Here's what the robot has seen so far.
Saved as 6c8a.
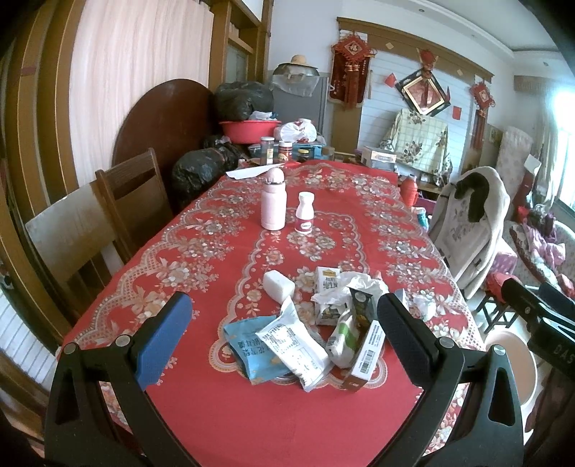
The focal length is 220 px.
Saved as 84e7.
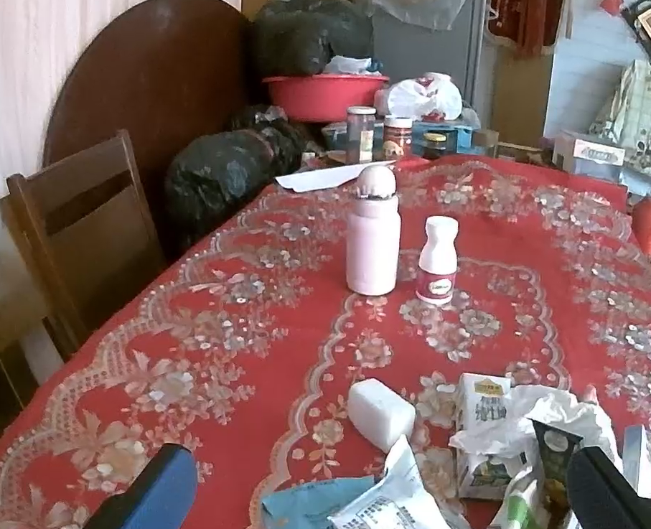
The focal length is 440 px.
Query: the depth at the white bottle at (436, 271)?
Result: About 54 centimeters.
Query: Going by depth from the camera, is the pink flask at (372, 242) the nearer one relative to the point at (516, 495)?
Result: No.
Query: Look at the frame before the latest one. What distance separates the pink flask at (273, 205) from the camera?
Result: About 57 centimeters.
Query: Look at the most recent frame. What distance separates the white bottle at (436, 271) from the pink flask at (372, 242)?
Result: About 9 centimeters.
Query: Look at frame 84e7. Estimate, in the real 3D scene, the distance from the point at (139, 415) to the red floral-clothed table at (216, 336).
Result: About 14 centimeters.
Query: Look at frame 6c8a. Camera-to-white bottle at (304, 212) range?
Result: About 57 centimeters.
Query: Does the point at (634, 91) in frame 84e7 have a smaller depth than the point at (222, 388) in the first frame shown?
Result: No.
